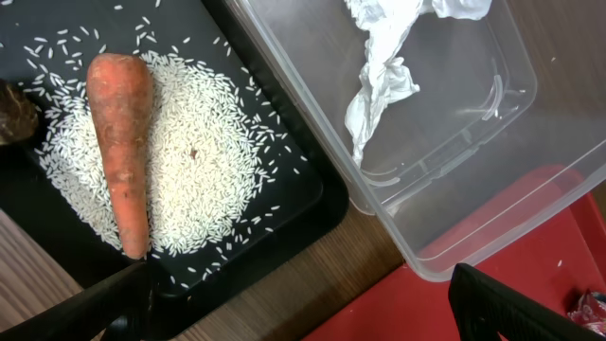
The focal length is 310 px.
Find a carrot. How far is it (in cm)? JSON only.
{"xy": [118, 79], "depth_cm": 18.4}
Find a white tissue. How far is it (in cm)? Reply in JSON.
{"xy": [385, 17], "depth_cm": 20.3}
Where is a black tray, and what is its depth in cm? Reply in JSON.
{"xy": [32, 203], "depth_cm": 21.5}
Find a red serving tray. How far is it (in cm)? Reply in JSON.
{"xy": [550, 265], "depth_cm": 30.9}
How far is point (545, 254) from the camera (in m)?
0.305
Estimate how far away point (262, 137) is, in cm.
24.1
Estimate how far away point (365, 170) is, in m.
0.257
